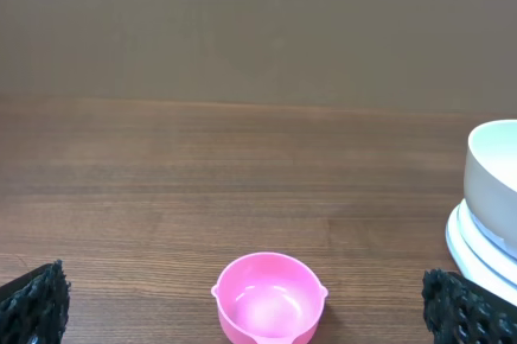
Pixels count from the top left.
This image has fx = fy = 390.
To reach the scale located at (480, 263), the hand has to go right.
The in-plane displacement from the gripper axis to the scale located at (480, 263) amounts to 18 cm right and 14 cm down.
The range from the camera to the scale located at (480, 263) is 31 cm.
